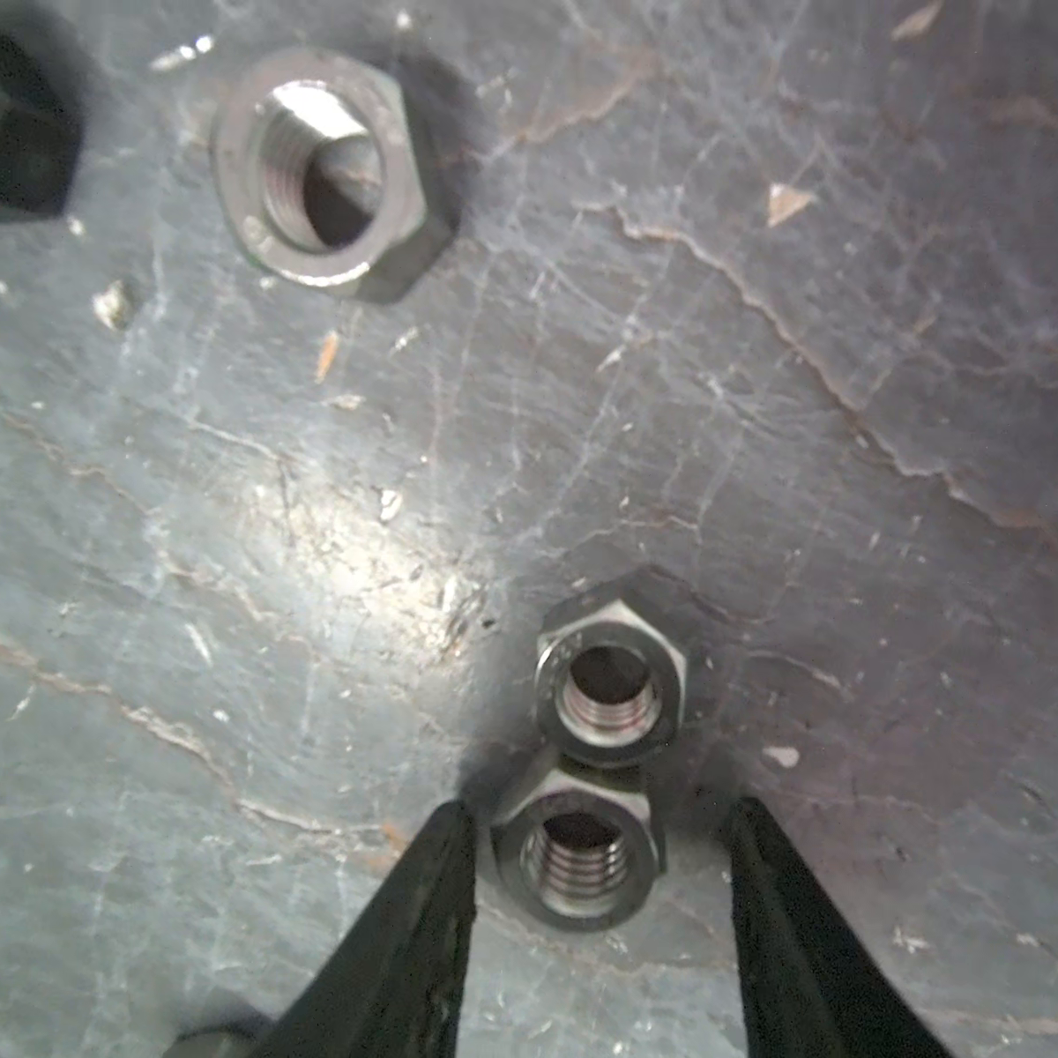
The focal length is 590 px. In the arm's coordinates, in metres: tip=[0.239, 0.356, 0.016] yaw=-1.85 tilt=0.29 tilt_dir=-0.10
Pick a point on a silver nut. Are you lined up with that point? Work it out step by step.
Silver nut: at (582, 852)
Where the gripper would land: (596, 845)
Error right in the picture ≈ -0.002 m
Error up in the picture ≈ -0.003 m
Picture right, in the arm's axes = (cos(yaw), sin(yaw)) = (cos(-1.85), sin(-1.85)) = (-0.276, -0.961)
Picture up, in the arm's axes = (-sin(yaw), cos(yaw)) = (0.961, -0.276)
Move = error right × picture right + error up × picture up = -0.002 × (-0.276, -0.961) + (-0.003) × (0.961, -0.276) = (-0.002, 0.003) m
Target = tip + move = (0.239, 0.356) + (-0.002, 0.003) = (0.237, 0.359) m
Length of the move = √((-0.002)² + 0.003²) = 0.004 m
Lined up (within 0.02 m)? 0.004 < 0.02, so yes
